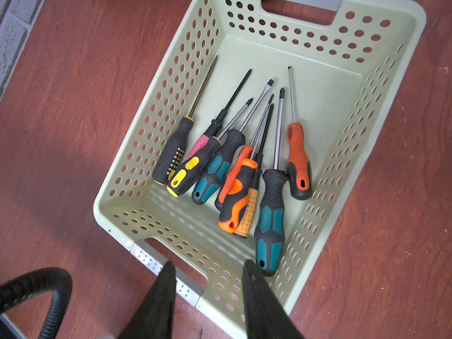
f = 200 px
Is a small rightward camera yaw a good way to centre the small screwdriver at pixel (299, 168)?
Answer:
Yes
If I poke the right side of the small screwdriver at pixel (299, 168), as seen in the image, does it move closer to the bigger screwdriver at pixel (215, 170)?
Answer:
Yes
